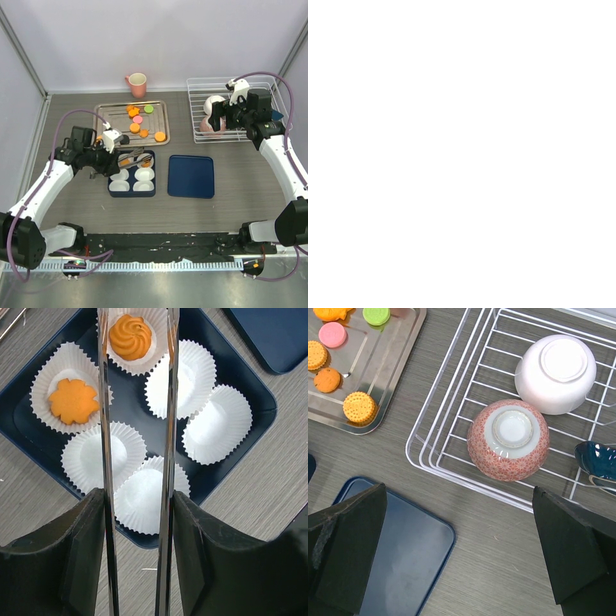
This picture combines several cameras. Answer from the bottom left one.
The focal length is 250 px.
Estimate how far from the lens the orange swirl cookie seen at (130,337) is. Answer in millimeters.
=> 237 mm
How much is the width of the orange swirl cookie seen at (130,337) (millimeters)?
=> 39 mm
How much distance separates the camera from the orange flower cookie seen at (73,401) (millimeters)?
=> 234 mm
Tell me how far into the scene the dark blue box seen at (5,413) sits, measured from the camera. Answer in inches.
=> 8.4 in
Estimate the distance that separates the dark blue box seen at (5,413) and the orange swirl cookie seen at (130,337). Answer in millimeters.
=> 133 mm
